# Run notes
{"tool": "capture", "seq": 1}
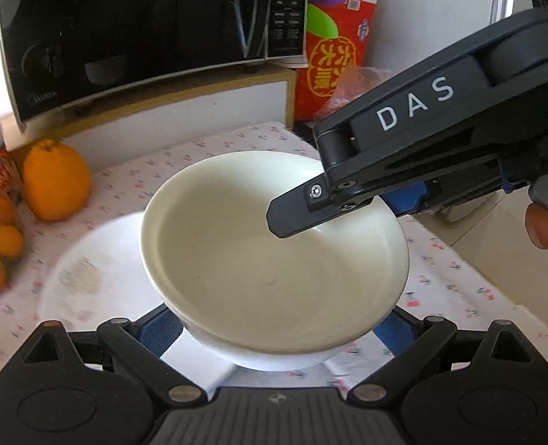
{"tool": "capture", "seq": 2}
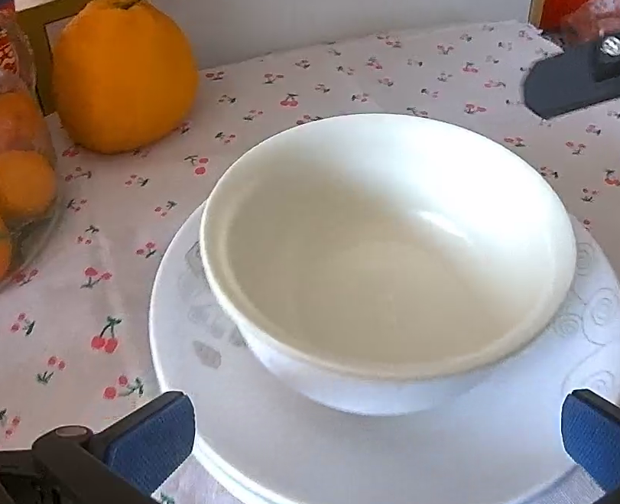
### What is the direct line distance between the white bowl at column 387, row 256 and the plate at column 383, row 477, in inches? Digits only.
3.3

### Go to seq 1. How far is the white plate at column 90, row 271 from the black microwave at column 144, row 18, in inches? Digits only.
12.5

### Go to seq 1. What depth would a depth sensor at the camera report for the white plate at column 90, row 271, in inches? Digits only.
9.2

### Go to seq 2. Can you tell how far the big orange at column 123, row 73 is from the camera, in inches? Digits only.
11.9

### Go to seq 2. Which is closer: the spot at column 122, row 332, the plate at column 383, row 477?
plate at column 383, row 477

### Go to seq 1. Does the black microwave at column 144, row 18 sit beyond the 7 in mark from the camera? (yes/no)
yes

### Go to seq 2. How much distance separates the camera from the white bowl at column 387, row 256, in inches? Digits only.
8.4

